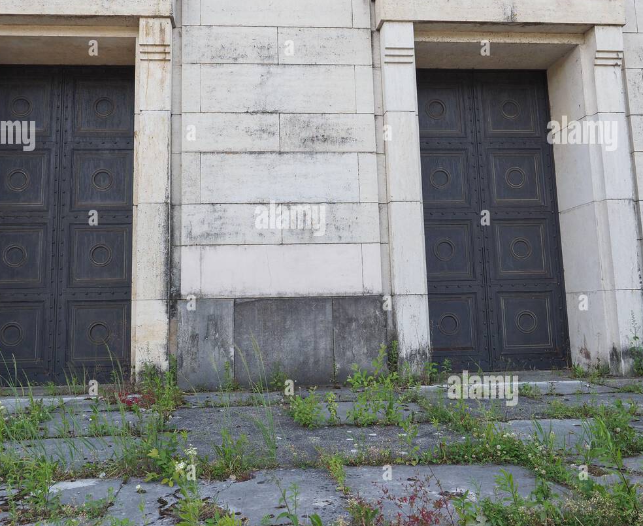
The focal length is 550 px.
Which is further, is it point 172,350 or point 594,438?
point 172,350

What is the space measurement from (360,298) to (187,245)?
2.18 metres

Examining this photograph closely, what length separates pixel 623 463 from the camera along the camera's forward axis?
3.48 m

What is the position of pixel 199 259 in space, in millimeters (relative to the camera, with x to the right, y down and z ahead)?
(-1466, -49, 6505)

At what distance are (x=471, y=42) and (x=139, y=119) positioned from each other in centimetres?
448

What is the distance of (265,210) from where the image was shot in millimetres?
6676

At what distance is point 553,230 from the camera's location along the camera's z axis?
8.02 m

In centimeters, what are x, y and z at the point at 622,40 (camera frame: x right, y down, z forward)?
(400, -297, 747)

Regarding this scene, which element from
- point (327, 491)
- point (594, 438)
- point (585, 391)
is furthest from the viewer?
point (585, 391)

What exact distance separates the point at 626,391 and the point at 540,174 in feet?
11.1

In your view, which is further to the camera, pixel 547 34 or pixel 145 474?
pixel 547 34

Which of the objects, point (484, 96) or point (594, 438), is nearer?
point (594, 438)

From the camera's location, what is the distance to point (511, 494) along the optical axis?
2.91m

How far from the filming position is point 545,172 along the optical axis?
319 inches

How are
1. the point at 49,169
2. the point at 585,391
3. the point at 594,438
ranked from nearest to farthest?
the point at 594,438 < the point at 585,391 < the point at 49,169

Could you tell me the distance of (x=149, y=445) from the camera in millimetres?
3553

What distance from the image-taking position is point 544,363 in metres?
7.74

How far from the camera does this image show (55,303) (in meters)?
7.00

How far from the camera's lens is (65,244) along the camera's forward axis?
7.08 m

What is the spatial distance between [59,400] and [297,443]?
2.85 metres

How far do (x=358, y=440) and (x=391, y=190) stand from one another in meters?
3.56

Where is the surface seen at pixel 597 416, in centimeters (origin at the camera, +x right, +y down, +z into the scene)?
(215, 120, 445)

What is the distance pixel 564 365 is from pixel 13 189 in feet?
25.8
